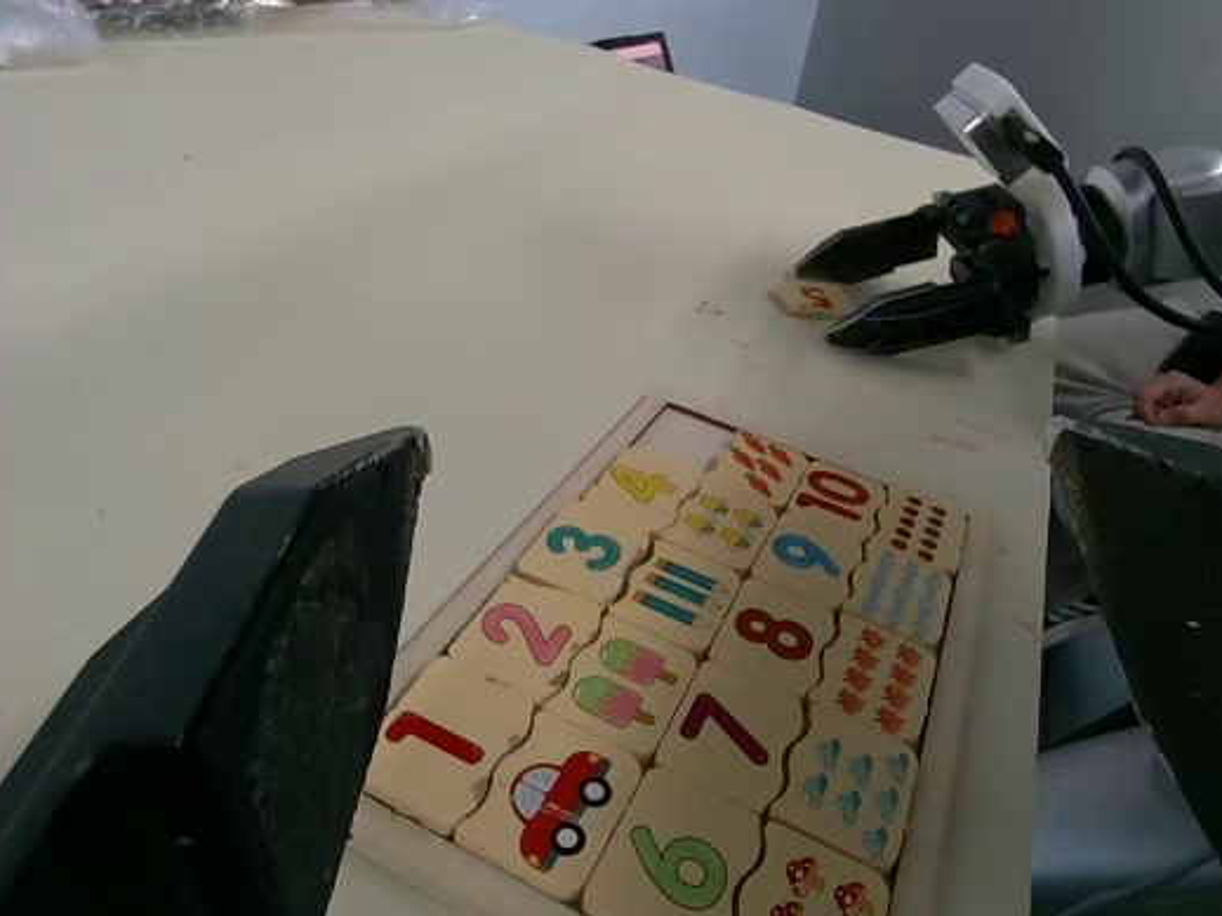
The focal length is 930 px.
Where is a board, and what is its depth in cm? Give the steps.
Location: (636, 700)
Opposite edges: (418, 633), (962, 722)
Apparent size = √((962 − 418)² + (722 − 633)²) = 551 px
Real size ≈ 14.0 cm
Distance from the camera = focal length × real size / apparent size = 930 × 14.0 / 551 = 23.6 cm
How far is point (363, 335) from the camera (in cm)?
34.7
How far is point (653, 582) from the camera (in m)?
0.258
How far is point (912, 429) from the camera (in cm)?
36.8
